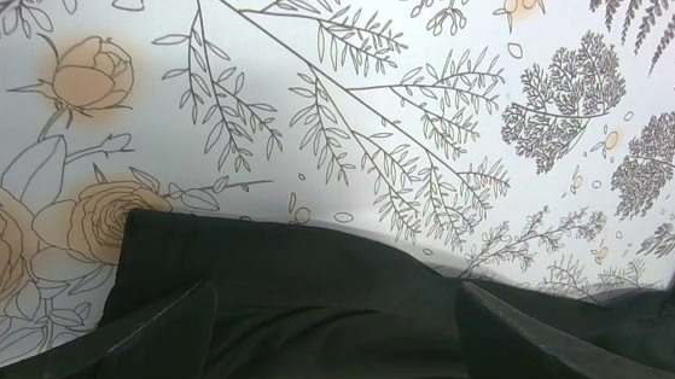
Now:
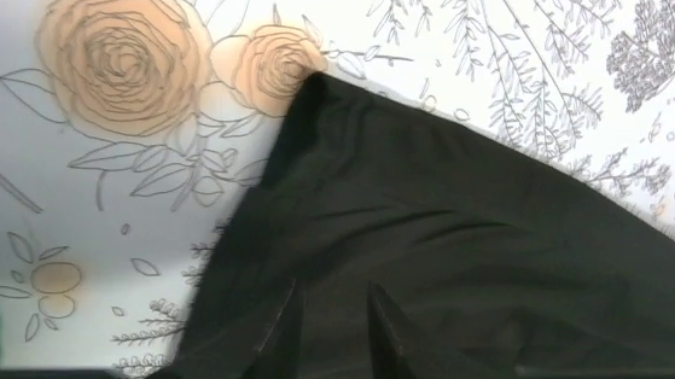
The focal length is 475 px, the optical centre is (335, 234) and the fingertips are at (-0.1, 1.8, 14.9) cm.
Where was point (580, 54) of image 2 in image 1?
[468, 133]
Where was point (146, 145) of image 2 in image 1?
out of view
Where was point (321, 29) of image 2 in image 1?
[155, 175]
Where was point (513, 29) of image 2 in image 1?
[383, 127]
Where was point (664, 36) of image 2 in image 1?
[563, 97]
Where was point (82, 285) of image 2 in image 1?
out of view
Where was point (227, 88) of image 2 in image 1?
[62, 250]
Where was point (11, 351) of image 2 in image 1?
out of view
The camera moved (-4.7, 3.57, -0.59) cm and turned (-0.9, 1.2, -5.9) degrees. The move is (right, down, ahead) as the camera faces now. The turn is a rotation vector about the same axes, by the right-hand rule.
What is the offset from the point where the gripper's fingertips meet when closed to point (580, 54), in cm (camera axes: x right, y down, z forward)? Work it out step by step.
In image 1: (468, 133)
Lens distortion: small
Corrected for the turn = (468, 133) rotated by (0.9, -1.2, 5.9) degrees = (468, 139)
Shift in x = 468 - 580 = -112 px
Pixels from centre = 468 - 335 = 133 px
Depth = (focal length · move right - pixels from centre · move ahead) / shift = (475 · (-4.7) - 133 · (-0.59)) / (-112) = (-2232.5 - (-78.47)) / (-112) = -2154.03 / (-112) = 19.2 cm
Right of the camera ≈ 10.0 cm
Down from the camera ≈ -7.4 cm
From the fingertips = (right, down, depth) - fingertips = (10.0, -7.4, 19.2) - (-0.1, 1.8, 14.9) = (10.1, -9.2, 4.3) cm
Is that point where the fingertips would close? no
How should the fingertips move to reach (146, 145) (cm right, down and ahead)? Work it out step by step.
In image 1: out of view, so can't triangulate
Estimated depth ≈ 13.0 cm
Right of the camera = (x - centre x) · depth / focal length = (146 - 335) · 13.0 / 475 = -5.2 cm
Down from the camera = (y - centre y) · depth / focal length = (145 - 234) · 13.0 / 475 = -2.4 cm
From the fingertips = (right, down, depth) - fingertips = (-5.2, -2.4, 13.0) - (-0.1, 1.8, 14.9) = (-5.1, -4.2, -1.9) cm
Is that point where the fingertips would close? no
